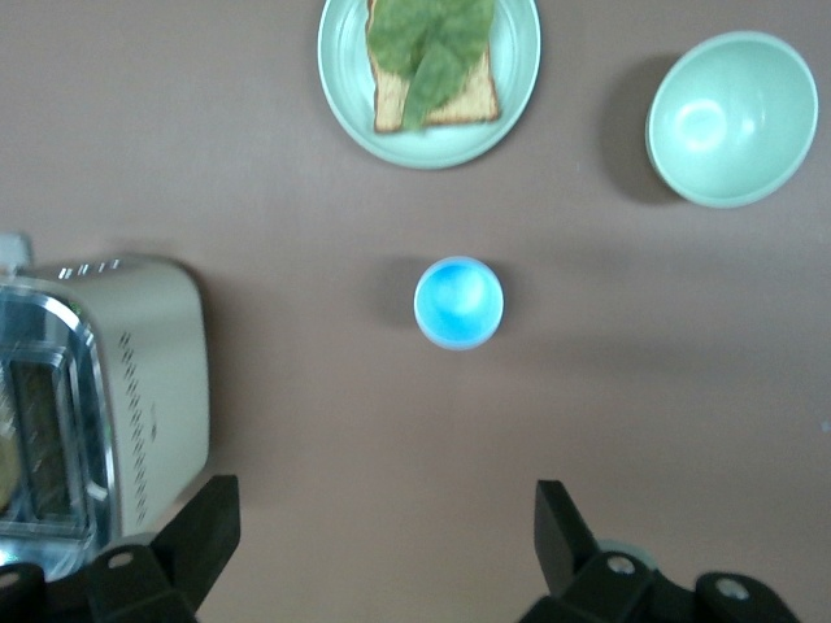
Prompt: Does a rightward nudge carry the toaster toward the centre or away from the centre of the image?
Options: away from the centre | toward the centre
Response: toward the centre

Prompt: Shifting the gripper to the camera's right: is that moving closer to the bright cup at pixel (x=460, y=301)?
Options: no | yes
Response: yes

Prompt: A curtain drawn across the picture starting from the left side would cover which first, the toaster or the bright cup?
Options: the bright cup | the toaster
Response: the toaster

